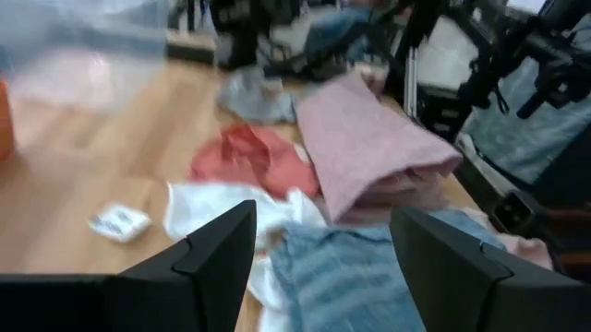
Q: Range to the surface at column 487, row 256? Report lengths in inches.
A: 2.6 inches
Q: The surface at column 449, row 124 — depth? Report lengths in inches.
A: 44.5 inches
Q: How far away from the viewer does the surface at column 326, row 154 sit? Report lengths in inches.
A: 16.0 inches
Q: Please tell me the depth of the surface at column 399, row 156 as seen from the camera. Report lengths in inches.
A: 13.4 inches
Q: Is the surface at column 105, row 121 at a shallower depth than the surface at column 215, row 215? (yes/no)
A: no
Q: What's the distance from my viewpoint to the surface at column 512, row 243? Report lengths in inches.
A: 13.4 inches
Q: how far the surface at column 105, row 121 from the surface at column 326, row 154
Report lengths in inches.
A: 12.3 inches
